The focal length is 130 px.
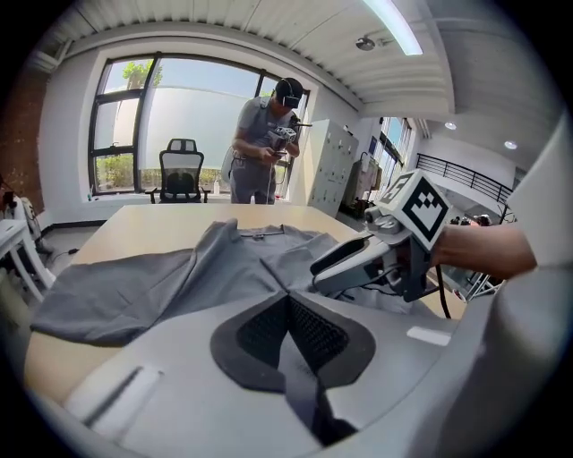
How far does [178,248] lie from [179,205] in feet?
1.02

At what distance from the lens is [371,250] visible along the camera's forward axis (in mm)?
141

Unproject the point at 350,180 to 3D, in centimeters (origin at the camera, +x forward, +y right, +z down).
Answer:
(285.6, 152.4, -106.7)

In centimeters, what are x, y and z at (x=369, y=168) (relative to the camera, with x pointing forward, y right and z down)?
(279.7, 203.9, -139.1)

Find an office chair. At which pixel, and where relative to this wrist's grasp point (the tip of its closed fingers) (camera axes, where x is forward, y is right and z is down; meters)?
(181, 165), offset (1.154, -1.202, -0.754)

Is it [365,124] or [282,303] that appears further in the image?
[365,124]

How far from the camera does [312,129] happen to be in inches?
75.73

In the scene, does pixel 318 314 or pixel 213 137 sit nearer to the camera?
pixel 318 314

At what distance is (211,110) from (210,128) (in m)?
0.28

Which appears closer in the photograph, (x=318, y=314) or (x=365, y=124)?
(x=318, y=314)

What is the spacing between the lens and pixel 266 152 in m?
0.76

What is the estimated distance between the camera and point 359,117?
233.8 centimetres

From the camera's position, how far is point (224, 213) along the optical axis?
49.2cm

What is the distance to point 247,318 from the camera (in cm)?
6.5

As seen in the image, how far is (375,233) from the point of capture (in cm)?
16.2

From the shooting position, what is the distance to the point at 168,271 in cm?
19.1

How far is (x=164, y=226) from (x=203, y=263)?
231 mm

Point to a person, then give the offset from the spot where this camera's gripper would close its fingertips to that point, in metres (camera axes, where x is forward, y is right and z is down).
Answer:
(264, 144), offset (0.777, -0.152, -0.648)

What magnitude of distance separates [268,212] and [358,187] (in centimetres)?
303.1
